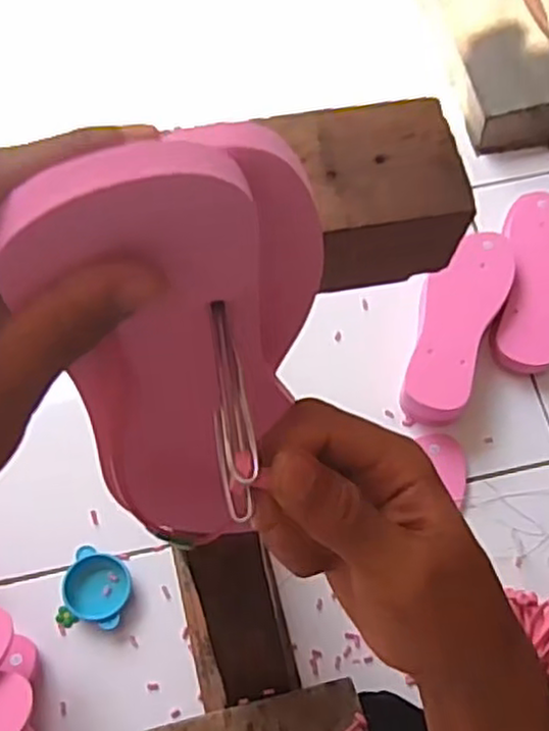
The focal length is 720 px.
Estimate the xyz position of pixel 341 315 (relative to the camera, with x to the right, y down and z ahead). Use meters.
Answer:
(0.083, -0.054, 0.908)

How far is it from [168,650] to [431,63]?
0.893 metres

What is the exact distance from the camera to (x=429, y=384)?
80.4 cm

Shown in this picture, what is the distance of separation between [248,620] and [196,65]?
107.8 cm

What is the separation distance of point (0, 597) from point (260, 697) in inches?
11.90

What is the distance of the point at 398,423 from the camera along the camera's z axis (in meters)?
0.840

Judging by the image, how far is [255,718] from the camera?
0.599m

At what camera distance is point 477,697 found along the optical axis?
0.252 m

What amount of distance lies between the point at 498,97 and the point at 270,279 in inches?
34.56

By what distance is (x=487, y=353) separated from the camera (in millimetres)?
875

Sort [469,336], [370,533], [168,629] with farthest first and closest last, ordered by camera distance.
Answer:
[469,336] → [168,629] → [370,533]

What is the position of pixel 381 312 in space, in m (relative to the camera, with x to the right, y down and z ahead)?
(0.134, -0.059, 0.918)

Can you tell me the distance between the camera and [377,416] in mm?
841

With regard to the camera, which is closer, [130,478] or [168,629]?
[130,478]

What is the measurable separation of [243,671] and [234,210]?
0.497 m

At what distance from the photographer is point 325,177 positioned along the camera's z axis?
27.3 centimetres

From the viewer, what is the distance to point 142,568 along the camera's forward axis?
74.9 centimetres

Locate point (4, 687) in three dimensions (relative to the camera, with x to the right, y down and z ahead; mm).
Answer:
(-236, 283, 596)

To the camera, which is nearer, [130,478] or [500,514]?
[130,478]

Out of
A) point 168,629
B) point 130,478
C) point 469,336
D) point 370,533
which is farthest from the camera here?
point 469,336

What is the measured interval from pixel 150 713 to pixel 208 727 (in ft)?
0.384

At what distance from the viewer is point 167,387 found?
0.260m

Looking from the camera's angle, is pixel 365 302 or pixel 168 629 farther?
pixel 365 302
